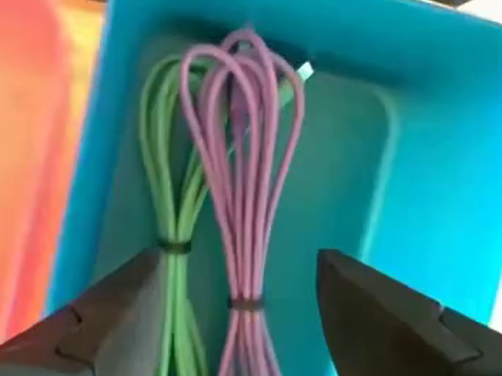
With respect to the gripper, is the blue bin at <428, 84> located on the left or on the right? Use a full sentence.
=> In the photo, the blue bin at <428, 84> is found to the right of the gripper.
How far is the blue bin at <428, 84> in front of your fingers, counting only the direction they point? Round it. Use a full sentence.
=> The approach depth from the fingertips to the blue bin at <428, 84> is about 8 cm.
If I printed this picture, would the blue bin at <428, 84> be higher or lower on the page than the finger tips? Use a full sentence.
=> The blue bin at <428, 84> is higher in the picture.
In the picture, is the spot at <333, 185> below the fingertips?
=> No.
